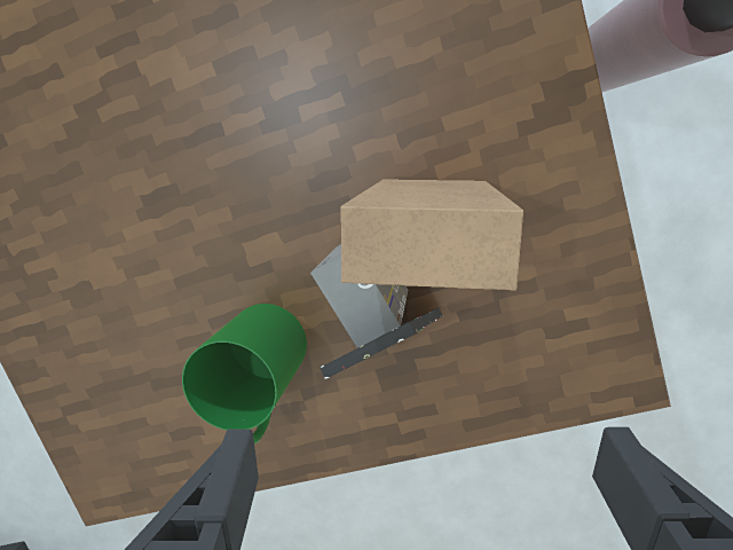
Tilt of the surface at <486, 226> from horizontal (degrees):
0°
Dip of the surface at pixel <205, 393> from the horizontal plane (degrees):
90°
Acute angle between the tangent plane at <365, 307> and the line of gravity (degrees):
90°
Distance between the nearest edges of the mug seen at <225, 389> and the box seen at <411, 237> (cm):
14.3 cm
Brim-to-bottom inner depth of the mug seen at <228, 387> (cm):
10.5 cm
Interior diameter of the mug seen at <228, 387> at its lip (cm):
8.8 cm
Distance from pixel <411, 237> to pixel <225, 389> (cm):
32.8 cm
